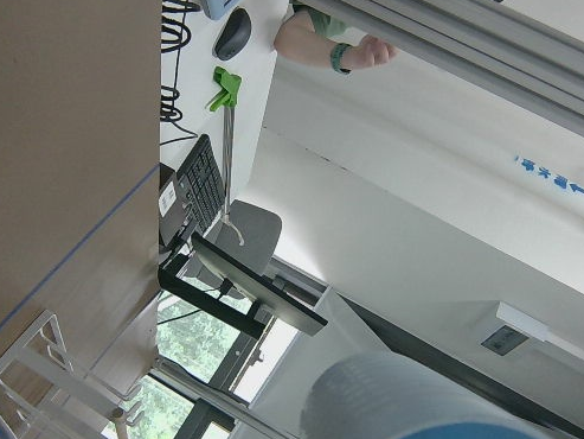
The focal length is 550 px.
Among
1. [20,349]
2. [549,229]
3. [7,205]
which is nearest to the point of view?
[7,205]

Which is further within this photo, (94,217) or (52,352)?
(52,352)

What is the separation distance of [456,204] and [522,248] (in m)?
0.327

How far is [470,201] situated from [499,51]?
210.1 cm

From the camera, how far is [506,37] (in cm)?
45.1

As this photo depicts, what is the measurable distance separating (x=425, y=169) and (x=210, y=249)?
1662 millimetres

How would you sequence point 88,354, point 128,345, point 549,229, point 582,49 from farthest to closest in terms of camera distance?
point 549,229 → point 128,345 → point 88,354 → point 582,49

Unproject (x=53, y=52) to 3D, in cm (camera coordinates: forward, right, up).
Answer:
(49.4, -21.7, 15.2)

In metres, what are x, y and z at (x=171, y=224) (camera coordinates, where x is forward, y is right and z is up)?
(1.159, -0.256, -0.011)

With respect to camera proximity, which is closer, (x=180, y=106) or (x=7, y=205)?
(x=7, y=205)

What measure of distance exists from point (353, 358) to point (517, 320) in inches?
100.16

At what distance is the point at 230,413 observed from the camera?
1408 millimetres

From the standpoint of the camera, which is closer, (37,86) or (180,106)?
(37,86)

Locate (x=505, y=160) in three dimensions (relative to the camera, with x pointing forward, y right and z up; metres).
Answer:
(2.474, 0.938, 0.258)

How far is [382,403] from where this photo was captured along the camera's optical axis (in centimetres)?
19.1

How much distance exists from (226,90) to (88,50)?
695mm

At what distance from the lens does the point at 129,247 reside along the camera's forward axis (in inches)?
35.40

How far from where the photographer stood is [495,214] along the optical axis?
8.036ft

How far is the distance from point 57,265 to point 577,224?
2377 millimetres

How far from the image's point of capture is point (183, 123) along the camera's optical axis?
112.0cm

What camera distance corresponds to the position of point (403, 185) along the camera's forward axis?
2.450m

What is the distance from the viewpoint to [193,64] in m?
1.033

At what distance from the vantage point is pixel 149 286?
1.100 m
